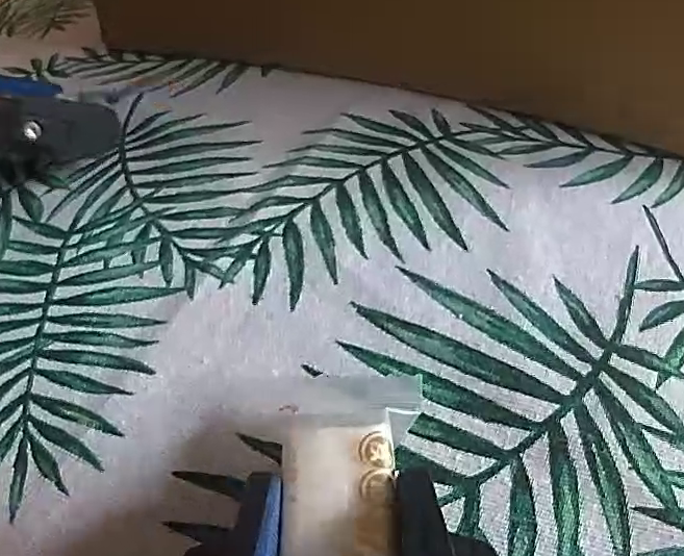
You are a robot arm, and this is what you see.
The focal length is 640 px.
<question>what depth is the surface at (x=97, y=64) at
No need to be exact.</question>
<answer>Around 28 centimeters</answer>
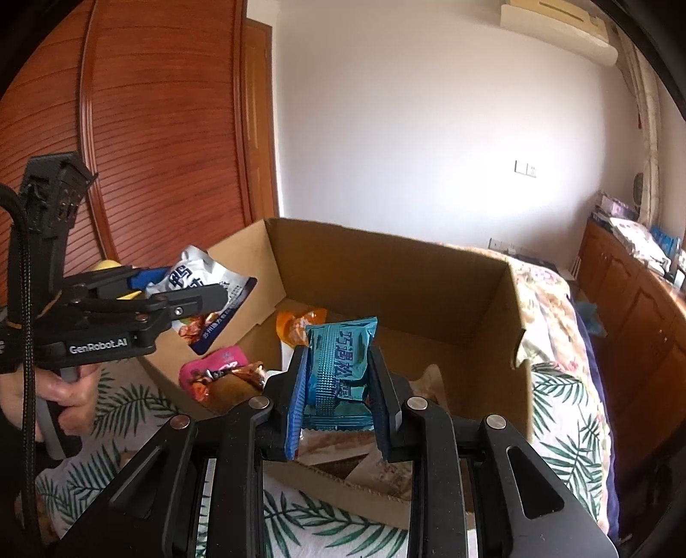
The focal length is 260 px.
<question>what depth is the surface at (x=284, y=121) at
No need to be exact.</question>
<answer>Around 182 centimeters</answer>
